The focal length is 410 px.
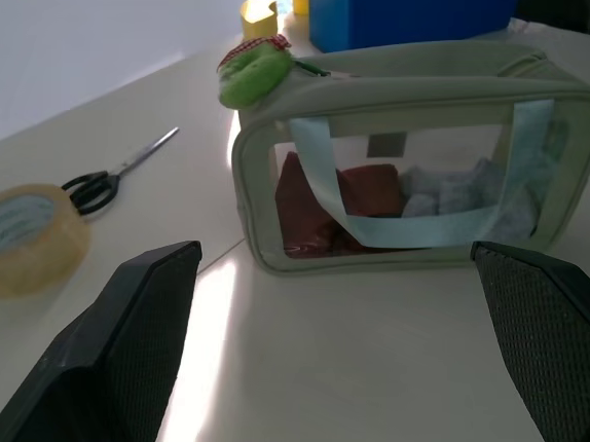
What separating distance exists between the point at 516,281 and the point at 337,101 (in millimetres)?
184

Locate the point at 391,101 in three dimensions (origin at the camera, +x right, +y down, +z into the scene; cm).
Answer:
(5.7, -7.2, 24.2)

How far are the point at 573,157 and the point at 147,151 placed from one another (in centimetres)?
43.4

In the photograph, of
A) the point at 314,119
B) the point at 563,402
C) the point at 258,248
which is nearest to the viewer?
the point at 563,402

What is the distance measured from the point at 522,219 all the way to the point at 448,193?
57 millimetres

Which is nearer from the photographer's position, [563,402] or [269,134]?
[563,402]

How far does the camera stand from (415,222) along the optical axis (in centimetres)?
30.0

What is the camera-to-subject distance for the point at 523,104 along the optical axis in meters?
0.242

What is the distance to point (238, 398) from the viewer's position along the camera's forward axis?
0.911 feet

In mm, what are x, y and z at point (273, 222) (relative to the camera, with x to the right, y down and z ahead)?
(-16, 1, 308)

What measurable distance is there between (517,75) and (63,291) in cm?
40.3

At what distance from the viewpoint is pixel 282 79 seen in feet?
0.871

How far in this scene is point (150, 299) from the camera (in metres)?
0.072

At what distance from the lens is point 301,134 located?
0.822 ft

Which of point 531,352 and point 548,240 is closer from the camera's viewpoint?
point 531,352

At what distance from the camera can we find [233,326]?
31.8cm

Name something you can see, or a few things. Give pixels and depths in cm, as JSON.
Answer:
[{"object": "pale strap", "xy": [403, 220], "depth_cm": 29.8}]

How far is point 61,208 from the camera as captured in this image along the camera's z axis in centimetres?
37.6
